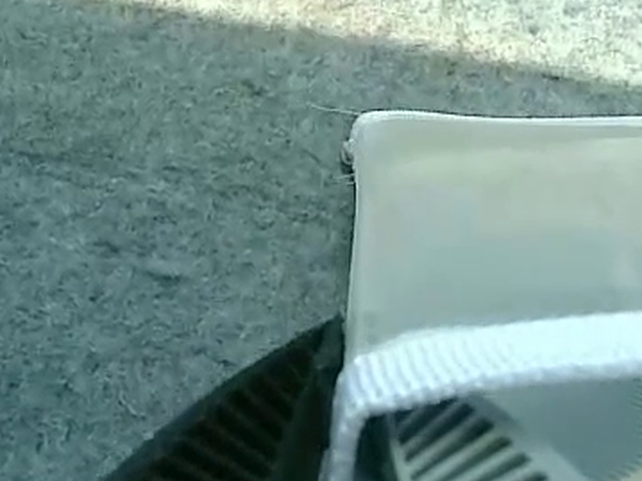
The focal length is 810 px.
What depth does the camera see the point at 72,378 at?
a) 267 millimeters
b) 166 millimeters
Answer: a) 267 millimeters
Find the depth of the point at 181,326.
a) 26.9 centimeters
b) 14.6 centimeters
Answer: a) 26.9 centimeters
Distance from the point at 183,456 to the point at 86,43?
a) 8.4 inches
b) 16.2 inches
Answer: a) 8.4 inches
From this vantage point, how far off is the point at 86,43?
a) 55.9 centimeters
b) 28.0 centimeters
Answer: b) 28.0 centimeters
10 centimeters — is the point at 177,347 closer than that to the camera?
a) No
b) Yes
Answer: a) No
